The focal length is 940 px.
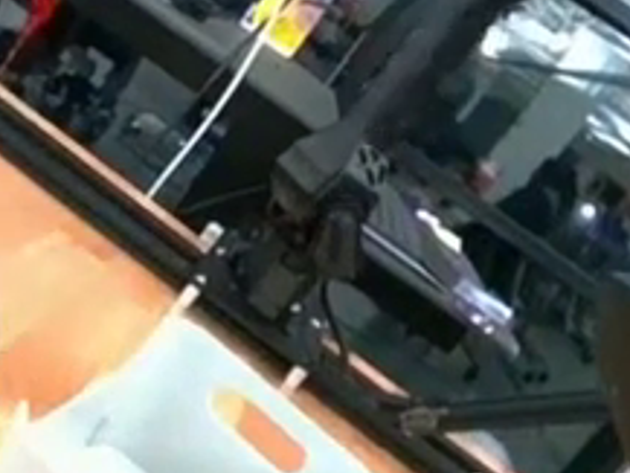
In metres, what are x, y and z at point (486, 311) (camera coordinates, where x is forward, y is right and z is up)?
(1.227, 0.207, -0.091)

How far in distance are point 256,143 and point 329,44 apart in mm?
538

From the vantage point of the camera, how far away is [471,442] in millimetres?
879

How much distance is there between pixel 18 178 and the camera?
75.0 centimetres

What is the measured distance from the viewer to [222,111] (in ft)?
3.714

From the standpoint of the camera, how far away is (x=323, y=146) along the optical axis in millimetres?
770

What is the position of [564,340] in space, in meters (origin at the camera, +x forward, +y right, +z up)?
(3.715, 0.911, -0.378)

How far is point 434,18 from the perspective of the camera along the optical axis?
0.745 metres

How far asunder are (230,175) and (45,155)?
0.355 meters

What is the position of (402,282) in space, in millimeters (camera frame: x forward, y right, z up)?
(1183, 101, -54)

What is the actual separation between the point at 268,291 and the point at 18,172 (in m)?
0.230

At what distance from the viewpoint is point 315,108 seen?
3.939 feet

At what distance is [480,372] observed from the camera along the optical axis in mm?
1199

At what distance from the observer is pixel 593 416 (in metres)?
0.804

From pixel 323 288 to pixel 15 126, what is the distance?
30.7 centimetres

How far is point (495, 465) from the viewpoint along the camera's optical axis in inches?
34.56

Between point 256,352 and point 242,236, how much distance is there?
169 mm
